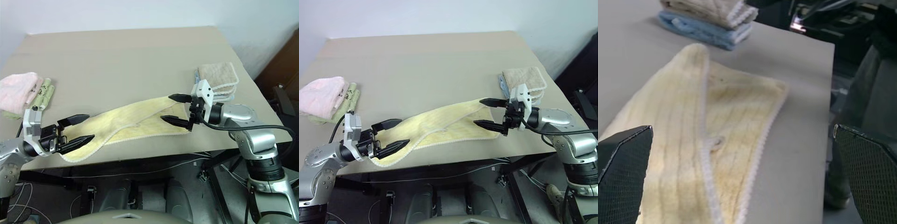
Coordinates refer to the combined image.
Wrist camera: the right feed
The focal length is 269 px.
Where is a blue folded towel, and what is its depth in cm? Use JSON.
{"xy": [700, 28], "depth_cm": 49.0}
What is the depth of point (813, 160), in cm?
26.9
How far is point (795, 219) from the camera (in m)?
0.21
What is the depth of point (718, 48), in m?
0.49
